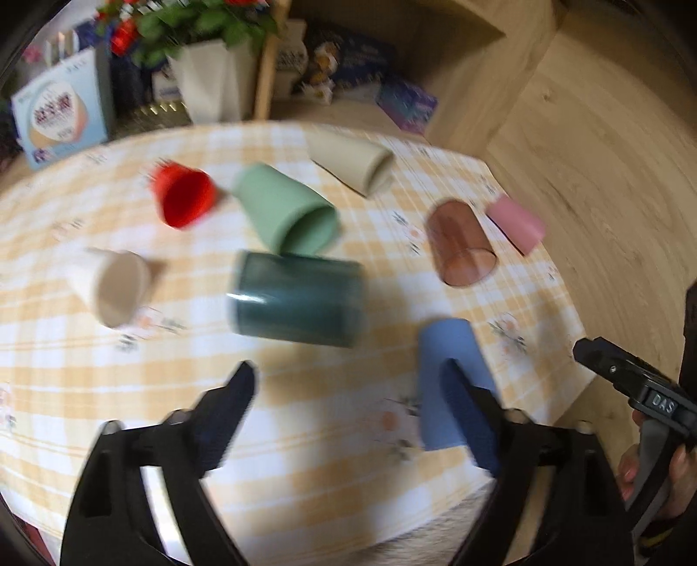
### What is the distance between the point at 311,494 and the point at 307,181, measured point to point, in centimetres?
34.9 centimetres

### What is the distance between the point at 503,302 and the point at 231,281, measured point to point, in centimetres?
33.5 centimetres

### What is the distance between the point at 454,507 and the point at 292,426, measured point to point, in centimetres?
17.1 centimetres

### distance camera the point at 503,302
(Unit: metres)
0.323 metres

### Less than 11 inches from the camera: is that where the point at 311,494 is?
Yes

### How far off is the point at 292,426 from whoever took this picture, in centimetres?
18.4 centimetres

